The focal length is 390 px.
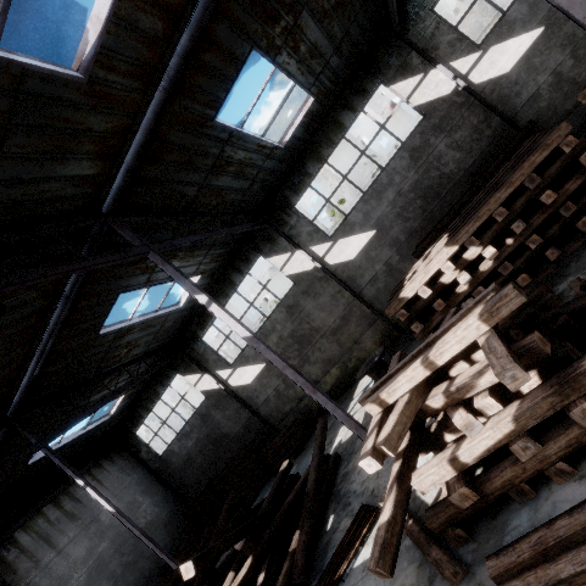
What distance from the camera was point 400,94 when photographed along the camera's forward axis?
14.0m

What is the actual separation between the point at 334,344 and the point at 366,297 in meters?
2.57

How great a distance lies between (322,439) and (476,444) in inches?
288

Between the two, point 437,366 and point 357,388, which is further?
point 357,388

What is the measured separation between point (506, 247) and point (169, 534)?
2143 cm

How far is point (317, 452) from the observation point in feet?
35.3

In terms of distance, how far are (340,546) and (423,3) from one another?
52.2 ft

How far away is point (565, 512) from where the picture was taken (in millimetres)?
3701

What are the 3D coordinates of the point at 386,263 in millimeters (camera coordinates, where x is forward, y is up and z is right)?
(15563, 1148, 3764)

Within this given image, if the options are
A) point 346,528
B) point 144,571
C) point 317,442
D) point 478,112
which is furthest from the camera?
point 144,571

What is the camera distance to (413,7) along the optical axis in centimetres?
1324

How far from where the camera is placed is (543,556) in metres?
3.65

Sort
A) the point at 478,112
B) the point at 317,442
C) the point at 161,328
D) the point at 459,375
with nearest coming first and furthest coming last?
the point at 459,375
the point at 317,442
the point at 478,112
the point at 161,328

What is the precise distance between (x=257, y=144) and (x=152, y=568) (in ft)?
65.9

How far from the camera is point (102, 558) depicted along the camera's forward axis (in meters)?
17.9

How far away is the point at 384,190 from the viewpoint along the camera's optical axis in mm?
14917

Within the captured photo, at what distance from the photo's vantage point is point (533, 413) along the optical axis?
13.8 feet

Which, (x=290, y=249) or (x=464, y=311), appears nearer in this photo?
(x=464, y=311)

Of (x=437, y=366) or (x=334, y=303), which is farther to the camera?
(x=334, y=303)

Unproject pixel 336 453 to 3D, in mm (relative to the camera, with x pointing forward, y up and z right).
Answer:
(11387, -4782, 1313)

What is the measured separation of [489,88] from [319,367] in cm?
1234

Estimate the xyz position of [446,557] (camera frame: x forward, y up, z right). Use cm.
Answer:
(460, -322, 187)

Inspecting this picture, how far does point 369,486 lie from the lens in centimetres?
837
